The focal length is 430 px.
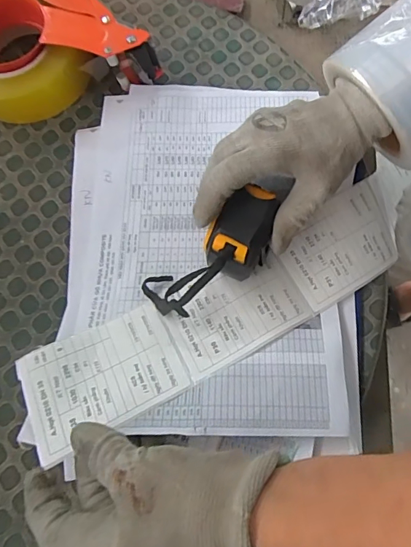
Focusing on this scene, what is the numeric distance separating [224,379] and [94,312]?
0.385 feet

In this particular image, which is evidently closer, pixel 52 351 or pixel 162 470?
pixel 162 470

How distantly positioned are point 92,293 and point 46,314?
5.0 cm

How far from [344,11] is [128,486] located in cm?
44.9

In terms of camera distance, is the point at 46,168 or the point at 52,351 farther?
the point at 46,168

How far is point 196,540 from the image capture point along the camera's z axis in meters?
0.236

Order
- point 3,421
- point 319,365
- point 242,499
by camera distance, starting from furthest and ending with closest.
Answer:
point 3,421
point 319,365
point 242,499

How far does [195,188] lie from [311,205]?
0.117m

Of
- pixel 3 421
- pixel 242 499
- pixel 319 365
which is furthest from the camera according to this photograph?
pixel 3 421

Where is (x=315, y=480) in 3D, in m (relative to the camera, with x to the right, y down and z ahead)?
(0.059, 0.104, 0.244)

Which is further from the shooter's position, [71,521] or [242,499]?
[71,521]

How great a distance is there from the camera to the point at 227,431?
31.5 centimetres

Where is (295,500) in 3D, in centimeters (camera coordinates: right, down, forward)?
(4.6, 10.9, 23.5)

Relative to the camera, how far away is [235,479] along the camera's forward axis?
0.244 m

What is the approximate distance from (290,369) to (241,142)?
0.566 feet

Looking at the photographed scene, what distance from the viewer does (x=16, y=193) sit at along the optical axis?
40.7 centimetres

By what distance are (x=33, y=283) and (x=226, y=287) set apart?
17.1 cm

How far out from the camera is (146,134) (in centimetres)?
38.4

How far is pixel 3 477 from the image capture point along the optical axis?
0.376 m

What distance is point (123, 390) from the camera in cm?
33.2

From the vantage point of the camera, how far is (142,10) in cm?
41.8

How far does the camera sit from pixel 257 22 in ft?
1.457

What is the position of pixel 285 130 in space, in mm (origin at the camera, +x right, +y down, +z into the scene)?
(56, -100, 279)
